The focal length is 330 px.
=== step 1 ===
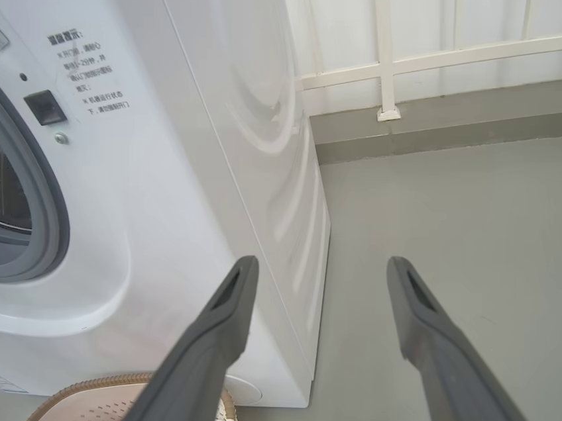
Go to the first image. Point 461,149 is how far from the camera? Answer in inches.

35.7 inches.

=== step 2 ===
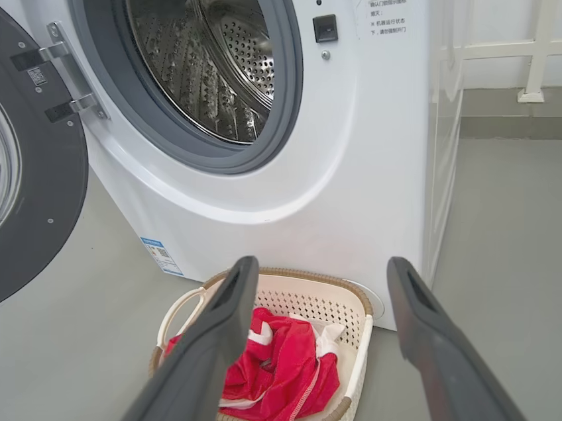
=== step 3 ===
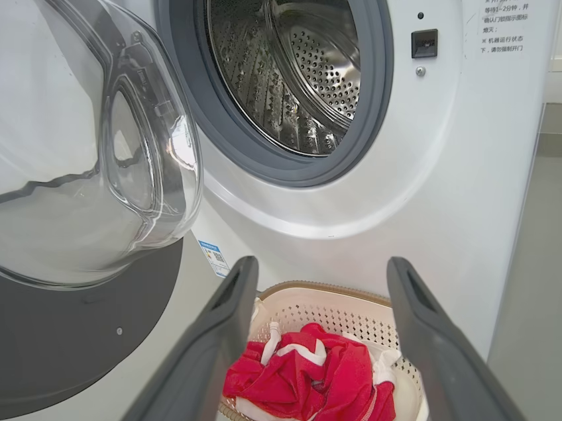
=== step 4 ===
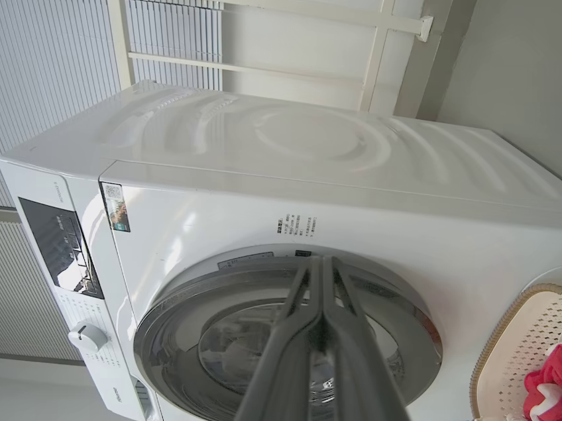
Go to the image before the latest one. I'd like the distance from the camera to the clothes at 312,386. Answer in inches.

17.9 inches.

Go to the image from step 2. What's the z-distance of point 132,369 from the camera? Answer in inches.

24.8 inches.

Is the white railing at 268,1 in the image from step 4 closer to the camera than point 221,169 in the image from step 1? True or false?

False.

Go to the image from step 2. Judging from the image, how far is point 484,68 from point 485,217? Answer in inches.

23.0 inches.

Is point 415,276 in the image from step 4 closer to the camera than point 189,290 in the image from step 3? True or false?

True.

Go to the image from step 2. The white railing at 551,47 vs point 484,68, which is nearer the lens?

The white railing at 551,47.

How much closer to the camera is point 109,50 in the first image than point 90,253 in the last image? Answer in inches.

11.0 inches.

